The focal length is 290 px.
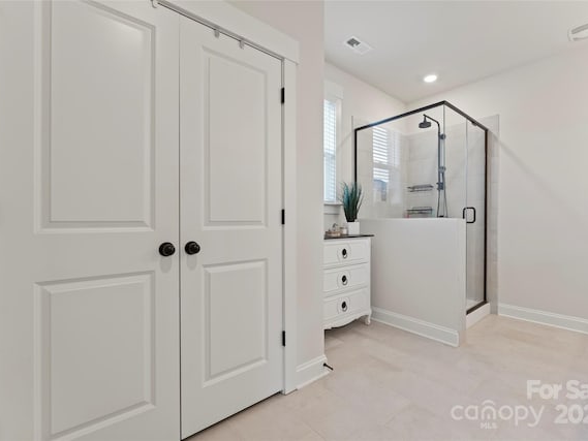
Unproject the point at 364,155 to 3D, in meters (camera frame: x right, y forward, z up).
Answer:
(0.77, 3.20, 0.71)

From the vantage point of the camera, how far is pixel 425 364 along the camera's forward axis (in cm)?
206

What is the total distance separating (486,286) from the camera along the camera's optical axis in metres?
3.20

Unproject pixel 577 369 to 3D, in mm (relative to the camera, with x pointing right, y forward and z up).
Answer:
(1936, 1953, -1016)

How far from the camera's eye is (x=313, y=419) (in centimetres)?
149

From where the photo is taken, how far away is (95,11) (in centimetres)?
116

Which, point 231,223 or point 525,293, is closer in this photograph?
point 231,223

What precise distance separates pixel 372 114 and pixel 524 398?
9.60ft

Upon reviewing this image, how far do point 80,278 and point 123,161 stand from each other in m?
0.48

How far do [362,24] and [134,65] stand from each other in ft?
6.46

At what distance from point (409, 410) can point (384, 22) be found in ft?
9.09

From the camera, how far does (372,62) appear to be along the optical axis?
298 centimetres

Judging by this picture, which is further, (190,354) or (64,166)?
(190,354)

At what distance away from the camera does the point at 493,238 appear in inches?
124

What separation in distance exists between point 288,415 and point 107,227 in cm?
126

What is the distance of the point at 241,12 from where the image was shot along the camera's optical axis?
1.52 m

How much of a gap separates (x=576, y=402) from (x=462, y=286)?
965 millimetres

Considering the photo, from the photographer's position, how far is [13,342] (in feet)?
3.33

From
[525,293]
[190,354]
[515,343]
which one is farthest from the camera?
[525,293]

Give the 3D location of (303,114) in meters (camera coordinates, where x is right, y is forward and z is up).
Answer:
(0.06, 1.82, 0.66)

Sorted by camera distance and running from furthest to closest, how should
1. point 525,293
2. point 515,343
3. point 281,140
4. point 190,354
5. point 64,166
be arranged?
point 525,293, point 515,343, point 281,140, point 190,354, point 64,166

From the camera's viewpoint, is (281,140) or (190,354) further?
(281,140)

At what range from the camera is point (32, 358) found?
3.42 feet
